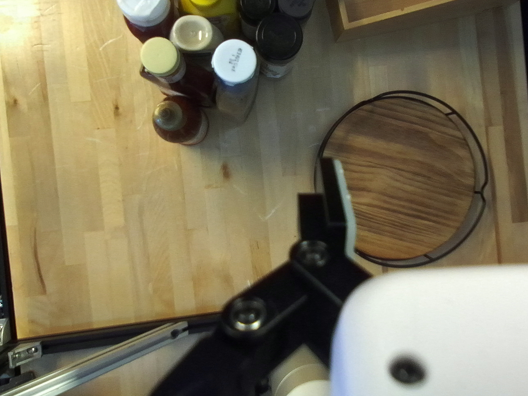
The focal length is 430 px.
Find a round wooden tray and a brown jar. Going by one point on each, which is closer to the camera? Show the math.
Round wooden tray: pixel (397, 141), depth ~ 60.8 cm
Brown jar: pixel (181, 124), depth ~ 46.7 cm
Depths: 46.7 < 60.8
Closer: brown jar
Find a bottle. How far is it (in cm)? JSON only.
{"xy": [181, 79], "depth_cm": 44.3}
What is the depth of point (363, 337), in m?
0.070
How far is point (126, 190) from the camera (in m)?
0.604
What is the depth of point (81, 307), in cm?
60.0
